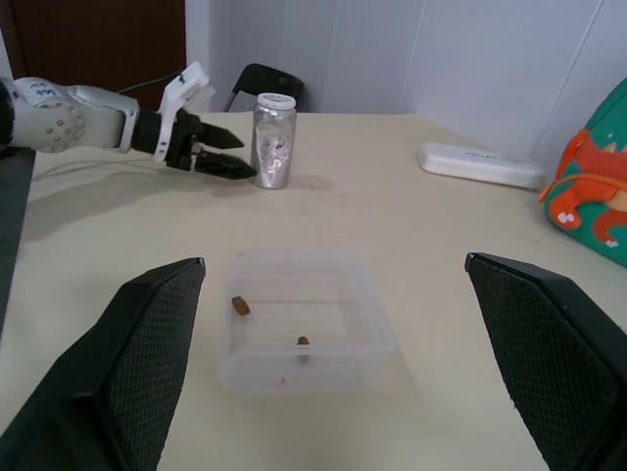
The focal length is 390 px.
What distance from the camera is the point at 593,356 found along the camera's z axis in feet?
0.195

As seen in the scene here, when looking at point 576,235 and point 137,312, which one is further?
point 576,235

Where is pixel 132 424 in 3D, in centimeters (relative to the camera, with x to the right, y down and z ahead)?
(-2.8, 3.0, 6.2)

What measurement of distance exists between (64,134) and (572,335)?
0.426 metres

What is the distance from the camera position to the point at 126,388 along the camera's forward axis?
0.198ft

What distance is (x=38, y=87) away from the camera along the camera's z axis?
1.148 ft

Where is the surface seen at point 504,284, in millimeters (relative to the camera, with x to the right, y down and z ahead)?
(43, 11, 85)

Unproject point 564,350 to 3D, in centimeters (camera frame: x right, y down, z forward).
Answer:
(4.4, 2.0, 6.5)

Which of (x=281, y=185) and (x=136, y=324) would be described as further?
(x=281, y=185)

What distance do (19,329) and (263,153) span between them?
307mm

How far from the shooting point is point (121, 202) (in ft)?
1.470

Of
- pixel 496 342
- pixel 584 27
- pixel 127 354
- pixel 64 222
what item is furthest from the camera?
pixel 584 27

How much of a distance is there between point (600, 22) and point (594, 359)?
2.667ft

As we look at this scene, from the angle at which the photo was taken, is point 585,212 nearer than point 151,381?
No

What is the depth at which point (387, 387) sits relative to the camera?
273mm

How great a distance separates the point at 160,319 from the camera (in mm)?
73

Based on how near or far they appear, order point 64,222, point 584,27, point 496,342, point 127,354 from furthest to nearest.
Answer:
point 584,27, point 64,222, point 496,342, point 127,354

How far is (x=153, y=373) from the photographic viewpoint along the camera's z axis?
6.9 cm

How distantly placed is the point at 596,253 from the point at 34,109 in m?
0.643

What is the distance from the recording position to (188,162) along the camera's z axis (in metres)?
0.448

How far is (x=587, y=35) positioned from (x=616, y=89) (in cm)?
21.7

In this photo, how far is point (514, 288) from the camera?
0.264ft
